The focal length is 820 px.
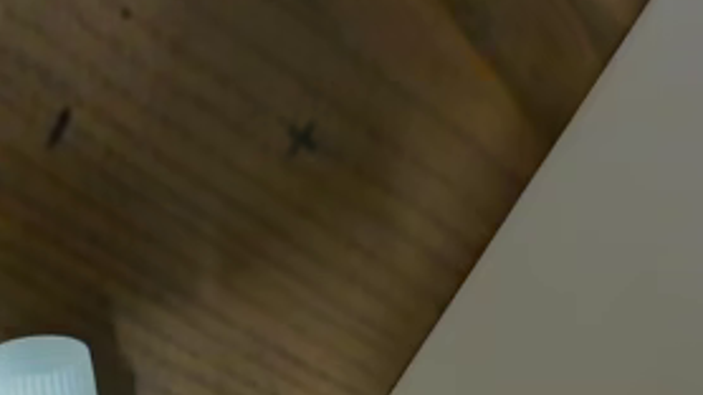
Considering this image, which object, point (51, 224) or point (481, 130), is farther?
point (481, 130)

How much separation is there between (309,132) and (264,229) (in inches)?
0.66

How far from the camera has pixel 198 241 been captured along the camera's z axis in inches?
5.00

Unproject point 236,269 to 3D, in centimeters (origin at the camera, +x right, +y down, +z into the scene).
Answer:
(-1.9, 1.1, 13.1)

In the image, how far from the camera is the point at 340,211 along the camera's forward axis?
0.455 feet

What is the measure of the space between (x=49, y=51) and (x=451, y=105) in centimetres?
6.7

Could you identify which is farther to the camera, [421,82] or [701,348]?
[421,82]

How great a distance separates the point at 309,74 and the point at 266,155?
0.01 meters

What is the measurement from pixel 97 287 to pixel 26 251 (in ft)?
0.04

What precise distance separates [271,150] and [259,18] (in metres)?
0.02

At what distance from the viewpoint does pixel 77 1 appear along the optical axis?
0.11 metres

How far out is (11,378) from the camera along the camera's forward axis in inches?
3.94

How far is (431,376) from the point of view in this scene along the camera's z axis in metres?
0.14

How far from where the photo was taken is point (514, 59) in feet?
0.49

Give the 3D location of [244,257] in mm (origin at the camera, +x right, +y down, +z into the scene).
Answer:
(-17, 9, 131)

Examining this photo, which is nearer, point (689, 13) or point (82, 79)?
point (82, 79)

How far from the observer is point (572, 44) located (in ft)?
0.51

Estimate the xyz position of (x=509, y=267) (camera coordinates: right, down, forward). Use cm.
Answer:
(2.6, 1.2, 14.6)

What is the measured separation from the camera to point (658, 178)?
13.4 centimetres

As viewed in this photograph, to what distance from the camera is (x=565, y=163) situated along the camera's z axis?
15.2cm

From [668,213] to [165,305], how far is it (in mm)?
74
